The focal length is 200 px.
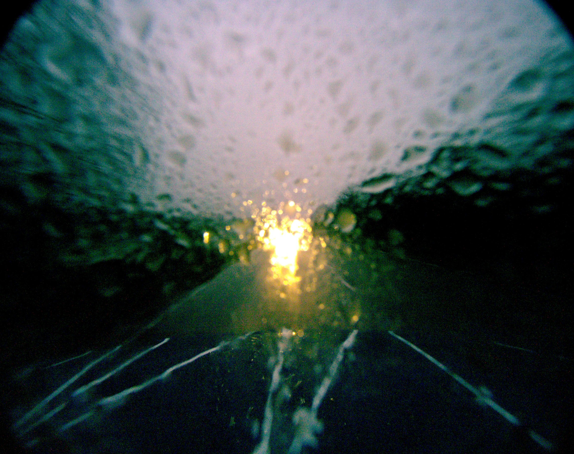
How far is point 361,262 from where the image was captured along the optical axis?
30.1 feet

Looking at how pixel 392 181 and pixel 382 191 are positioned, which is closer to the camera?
pixel 392 181

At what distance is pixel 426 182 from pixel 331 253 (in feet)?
34.5

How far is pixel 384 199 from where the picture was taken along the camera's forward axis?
2279 centimetres

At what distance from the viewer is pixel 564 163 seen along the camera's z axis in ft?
28.1

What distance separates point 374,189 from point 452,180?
10.9m

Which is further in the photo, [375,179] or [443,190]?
[375,179]

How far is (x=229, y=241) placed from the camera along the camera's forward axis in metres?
66.1

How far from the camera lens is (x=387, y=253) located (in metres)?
11.8

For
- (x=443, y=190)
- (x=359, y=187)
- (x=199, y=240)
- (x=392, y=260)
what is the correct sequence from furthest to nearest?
(x=359, y=187) > (x=199, y=240) > (x=443, y=190) > (x=392, y=260)

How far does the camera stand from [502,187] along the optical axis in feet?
32.2

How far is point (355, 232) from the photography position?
2923cm

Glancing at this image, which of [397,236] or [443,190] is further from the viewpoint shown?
[397,236]

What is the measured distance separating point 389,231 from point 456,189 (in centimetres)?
742

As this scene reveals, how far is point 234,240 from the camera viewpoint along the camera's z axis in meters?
68.9

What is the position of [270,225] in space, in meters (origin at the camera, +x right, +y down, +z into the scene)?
(-4.95, -0.93, 54.94)

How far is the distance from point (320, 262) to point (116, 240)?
1079 centimetres

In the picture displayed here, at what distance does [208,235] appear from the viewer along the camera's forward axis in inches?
806

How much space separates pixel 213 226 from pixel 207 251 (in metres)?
4.17

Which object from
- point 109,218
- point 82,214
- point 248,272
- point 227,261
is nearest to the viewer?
point 248,272

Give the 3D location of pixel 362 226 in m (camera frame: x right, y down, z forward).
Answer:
(10.77, -0.42, 29.30)

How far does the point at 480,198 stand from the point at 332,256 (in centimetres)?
819

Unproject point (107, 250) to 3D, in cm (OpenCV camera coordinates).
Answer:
(-3837, 459, 4286)
